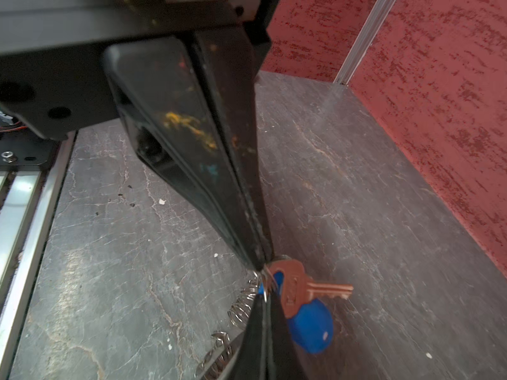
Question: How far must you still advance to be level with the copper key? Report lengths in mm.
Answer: 9 mm

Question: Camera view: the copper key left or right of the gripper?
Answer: right

